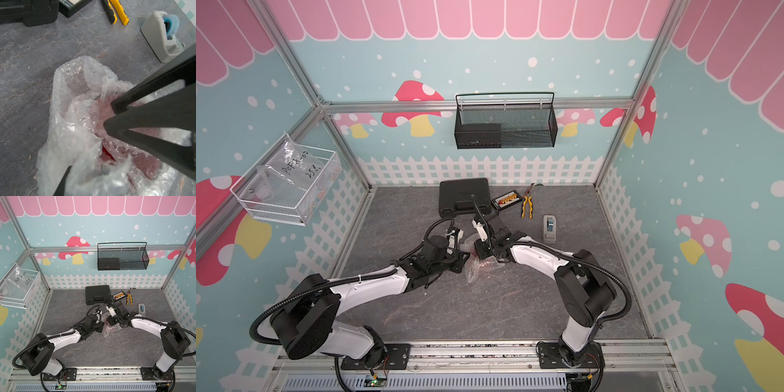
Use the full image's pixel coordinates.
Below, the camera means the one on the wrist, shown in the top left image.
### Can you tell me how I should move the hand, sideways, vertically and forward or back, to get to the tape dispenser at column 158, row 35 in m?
For the jaws to reach the tape dispenser at column 158, row 35, they need to travel 0.183 meters right, 0.098 meters up and 0.290 meters forward.

